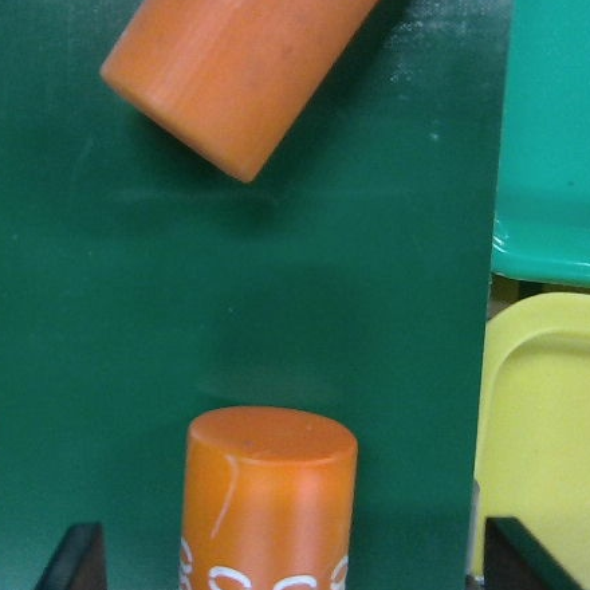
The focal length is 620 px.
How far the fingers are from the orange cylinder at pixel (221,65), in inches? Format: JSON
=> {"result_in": 4}
